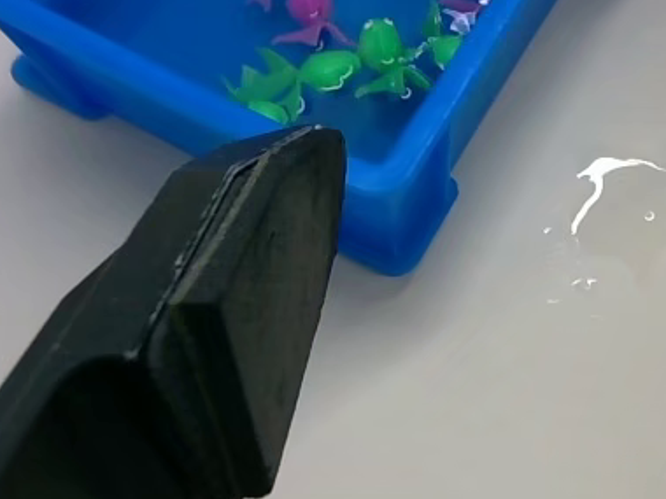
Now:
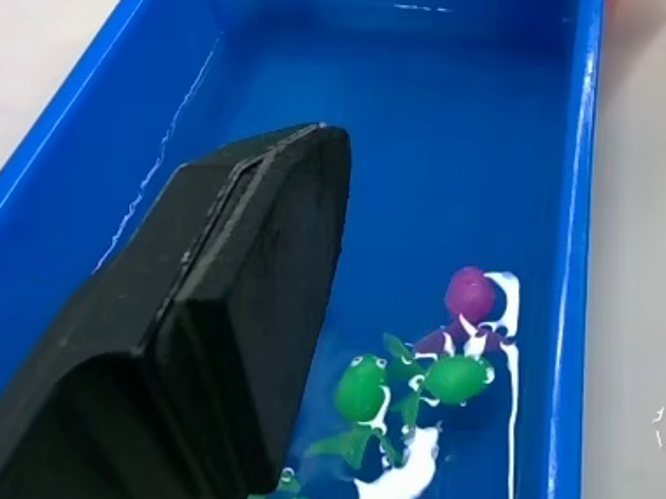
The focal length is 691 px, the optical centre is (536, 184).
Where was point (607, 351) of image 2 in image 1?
[574, 106]
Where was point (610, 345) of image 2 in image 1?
[579, 104]
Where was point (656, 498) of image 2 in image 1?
[565, 221]
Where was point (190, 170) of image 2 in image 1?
on the gripper
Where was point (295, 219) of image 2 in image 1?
on the gripper
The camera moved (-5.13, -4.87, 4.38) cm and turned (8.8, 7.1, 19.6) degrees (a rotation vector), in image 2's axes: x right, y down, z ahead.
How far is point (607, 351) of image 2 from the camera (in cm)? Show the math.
Same point in image 1: (574, 106)
Lens distortion: small
Without the rotation = (574, 106) rotated by (-8.8, -7.1, -19.6) degrees = (479, 217)
Shift in y = 217 - 351 = -134 px
Pixels from centre = 217 - 184 = 33 px
Depth = (focal length * move down - pixels from centre * move ahead) / shift = (691 * (-4.87) - 33 * 4.38) / (-134) = (-3365.17 - 144.54) / (-134) = -3509.71 / (-134) = 26.2 cm
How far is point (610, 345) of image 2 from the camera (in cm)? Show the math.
Same point in image 1: (579, 104)
Lens distortion: small
Without the rotation = (579, 104) rotated by (-8.8, -7.1, -19.6) degrees = (484, 213)
Shift in y = 213 - 345 = -132 px
Pixels from centre = 213 - 184 = 29 px
Depth = (focal length * move down - pixels from centre * move ahead) / shift = (691 * (-4.87) - 29 * 4.38) / (-132) = (-3365.17 - 127.02) / (-132) = -3492.19 / (-132) = 26.5 cm
